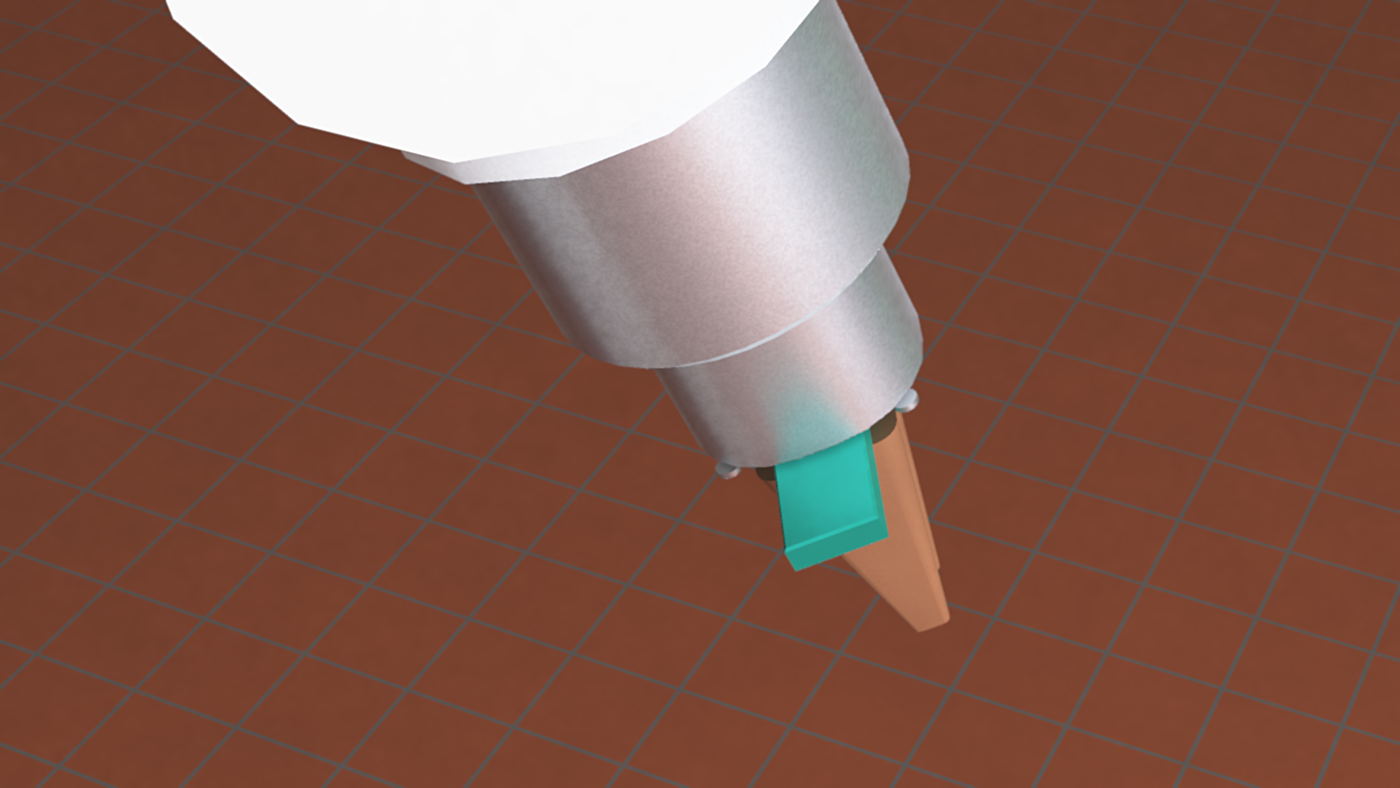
- How far does pixel [843, 3] lie from the point of view of this shot?
- Approximately 1.525 m.
- How far does pixel [386, 532] lie from the point of view of this shot?
- Approximately 1.115 m.
- How far does pixel [707, 449] lie from the point of view of this shot?
- Approximately 0.478 m.
- How far does pixel [1299, 494] lie from the point of view of this shot?
- Approximately 1.142 m.
- How far does pixel [270, 596] lie from the point of view of this shot?
- Approximately 1.080 m.
- How far does pixel [246, 31] lie from the point of view of this shot?
- Approximately 0.354 m.
- how far away is pixel [1371, 147] from the camera in this shot
- Approximately 1.391 m.
- Please give distance of pixel [843, 3] from pixel [1371, 147].
- Approximately 0.323 m.
